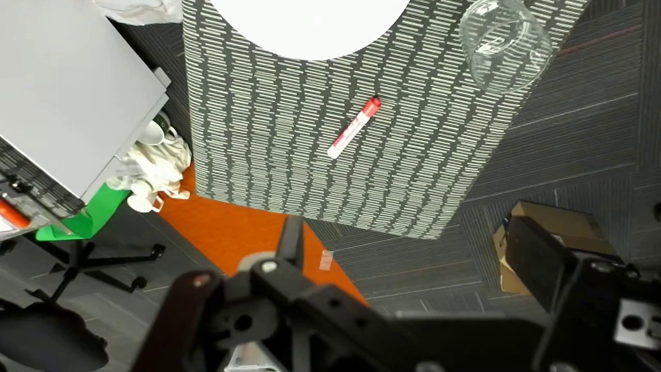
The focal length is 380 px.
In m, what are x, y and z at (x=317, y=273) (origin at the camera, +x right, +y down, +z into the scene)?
(-0.076, 0.424, 1.859)

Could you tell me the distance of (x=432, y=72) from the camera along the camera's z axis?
1.642 ft

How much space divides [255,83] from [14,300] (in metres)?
2.861

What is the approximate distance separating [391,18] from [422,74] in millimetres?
88

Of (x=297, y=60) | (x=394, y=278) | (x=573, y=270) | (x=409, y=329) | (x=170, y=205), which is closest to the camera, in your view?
(x=409, y=329)

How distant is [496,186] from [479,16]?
1.036 meters

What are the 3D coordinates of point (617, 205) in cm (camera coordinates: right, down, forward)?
(102.6, 6.8, 137.1)

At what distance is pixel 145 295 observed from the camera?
2.231 m

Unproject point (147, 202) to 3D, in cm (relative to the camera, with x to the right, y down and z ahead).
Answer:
(-74.6, 6.3, 152.6)

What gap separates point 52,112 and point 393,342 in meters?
0.996

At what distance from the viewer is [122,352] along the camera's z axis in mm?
2892

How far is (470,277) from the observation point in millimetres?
1758

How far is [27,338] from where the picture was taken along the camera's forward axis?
1.459 m

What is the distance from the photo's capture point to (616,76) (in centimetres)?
105.0

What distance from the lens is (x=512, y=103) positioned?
0.525 m

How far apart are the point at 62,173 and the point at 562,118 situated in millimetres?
1337

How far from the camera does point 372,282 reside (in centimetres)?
186.8

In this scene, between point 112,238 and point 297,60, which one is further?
point 112,238

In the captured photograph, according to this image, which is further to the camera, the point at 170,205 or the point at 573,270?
the point at 170,205

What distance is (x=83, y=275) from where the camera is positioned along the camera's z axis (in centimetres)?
214.1

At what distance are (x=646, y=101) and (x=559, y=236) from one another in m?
0.486

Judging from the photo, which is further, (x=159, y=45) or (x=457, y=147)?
(x=159, y=45)

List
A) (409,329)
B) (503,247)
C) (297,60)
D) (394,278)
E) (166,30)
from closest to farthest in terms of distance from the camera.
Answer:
1. (409,329)
2. (297,60)
3. (166,30)
4. (503,247)
5. (394,278)
